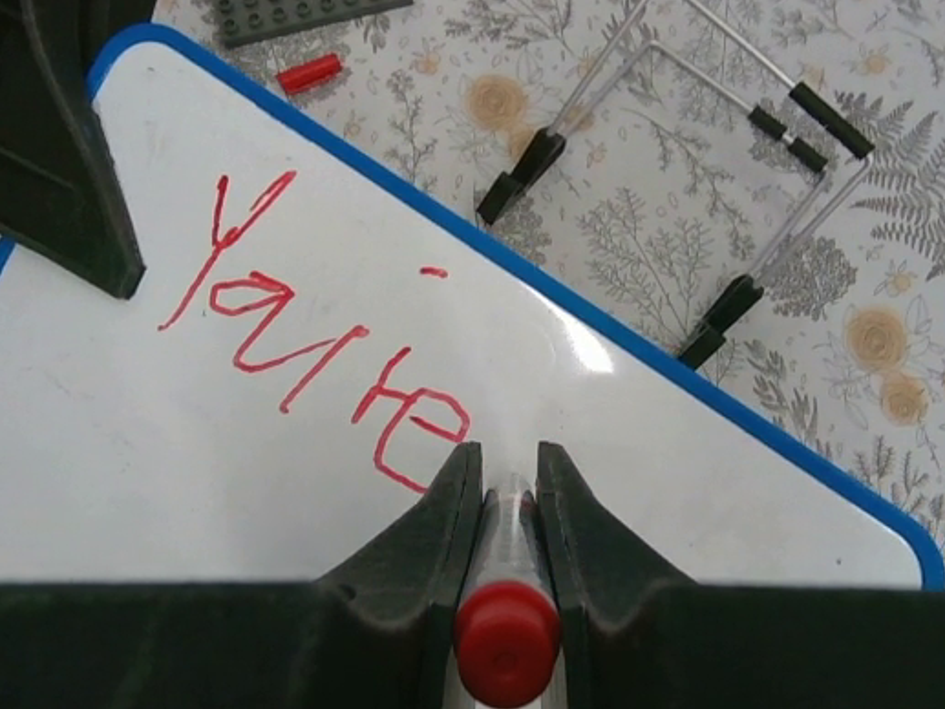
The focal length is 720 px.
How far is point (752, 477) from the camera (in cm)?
20.5
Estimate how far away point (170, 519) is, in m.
0.228
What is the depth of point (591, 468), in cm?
20.7
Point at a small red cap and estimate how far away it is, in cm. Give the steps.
Location: (509, 624)
Endpoints: (508, 582), (508, 708)
Apparent size = 708 - 582 = 126 px
True size ≈ 1.2 cm
Depth = focal length * true size / apparent size = 720 * 1.2 / 126 = 6.9 cm
